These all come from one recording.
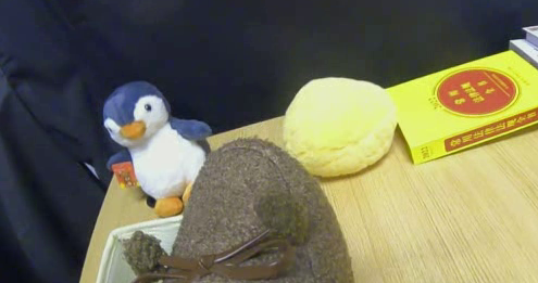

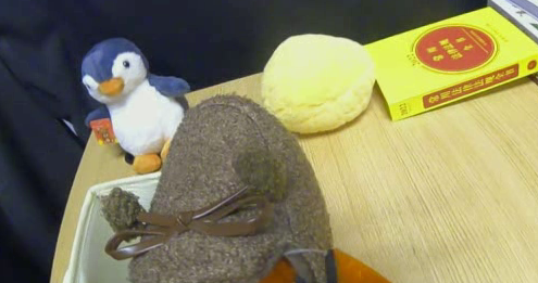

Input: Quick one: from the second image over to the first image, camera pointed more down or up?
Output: up
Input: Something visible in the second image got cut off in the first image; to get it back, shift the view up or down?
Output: down
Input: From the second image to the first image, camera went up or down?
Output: up
